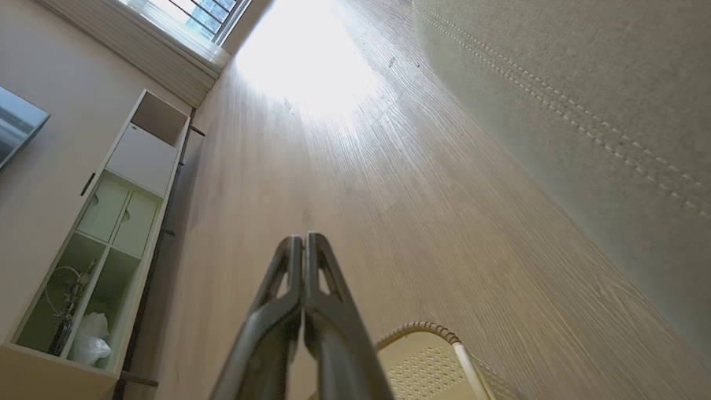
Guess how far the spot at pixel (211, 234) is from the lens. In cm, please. 157.3cm
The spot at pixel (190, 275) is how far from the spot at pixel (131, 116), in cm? 115.8cm
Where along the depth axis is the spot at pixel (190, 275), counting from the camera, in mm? 1510mm
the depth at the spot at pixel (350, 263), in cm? 83.3cm
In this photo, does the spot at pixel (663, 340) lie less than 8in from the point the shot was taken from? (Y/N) N
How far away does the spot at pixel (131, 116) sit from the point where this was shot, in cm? 207.8cm
